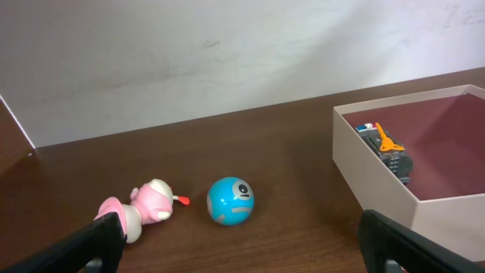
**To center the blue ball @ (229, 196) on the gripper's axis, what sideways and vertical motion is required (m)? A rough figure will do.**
left by 0.02, then down by 0.12

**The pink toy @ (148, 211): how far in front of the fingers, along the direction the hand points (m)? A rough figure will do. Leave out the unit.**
0.17

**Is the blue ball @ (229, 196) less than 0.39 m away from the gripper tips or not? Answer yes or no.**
Yes.

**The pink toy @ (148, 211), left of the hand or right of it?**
left

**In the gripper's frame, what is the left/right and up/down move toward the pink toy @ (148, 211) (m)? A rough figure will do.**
left by 0.12, then down by 0.16

